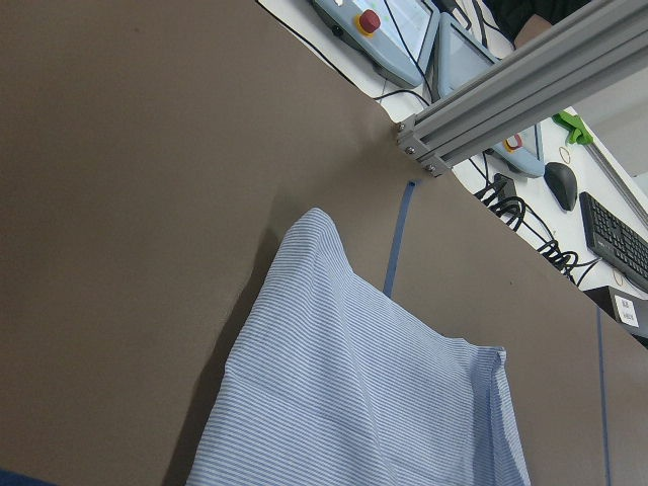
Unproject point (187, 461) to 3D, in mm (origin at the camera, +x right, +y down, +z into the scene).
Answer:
(-79, 125, 272)

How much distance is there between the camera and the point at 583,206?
1.027 meters

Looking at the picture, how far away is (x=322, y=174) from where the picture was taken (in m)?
0.413

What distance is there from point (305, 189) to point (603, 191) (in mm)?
1056

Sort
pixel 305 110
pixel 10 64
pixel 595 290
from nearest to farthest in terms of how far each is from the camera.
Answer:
pixel 10 64 < pixel 305 110 < pixel 595 290

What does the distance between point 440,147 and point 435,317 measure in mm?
171

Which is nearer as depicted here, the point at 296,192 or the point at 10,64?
the point at 10,64

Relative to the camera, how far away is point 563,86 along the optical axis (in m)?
0.391

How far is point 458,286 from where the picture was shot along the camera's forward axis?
48.8 centimetres

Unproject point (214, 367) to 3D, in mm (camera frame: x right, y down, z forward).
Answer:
(-70, 77, 300)

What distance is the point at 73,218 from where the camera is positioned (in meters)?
0.273

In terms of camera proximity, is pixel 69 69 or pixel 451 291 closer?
pixel 69 69

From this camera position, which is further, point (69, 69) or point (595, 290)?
point (595, 290)

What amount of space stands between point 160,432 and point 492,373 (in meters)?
0.317

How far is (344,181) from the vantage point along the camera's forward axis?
42.8cm

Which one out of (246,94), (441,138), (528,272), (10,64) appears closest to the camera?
(10,64)

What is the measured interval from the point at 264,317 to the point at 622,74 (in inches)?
13.18

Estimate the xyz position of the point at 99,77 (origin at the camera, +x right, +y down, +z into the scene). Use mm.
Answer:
(-148, -111, 310)

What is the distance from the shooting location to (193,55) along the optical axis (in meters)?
0.365

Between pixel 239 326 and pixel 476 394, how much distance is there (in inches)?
9.62

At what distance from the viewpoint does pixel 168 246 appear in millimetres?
304

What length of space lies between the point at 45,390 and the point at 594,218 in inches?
41.85

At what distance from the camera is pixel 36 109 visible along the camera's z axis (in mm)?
279
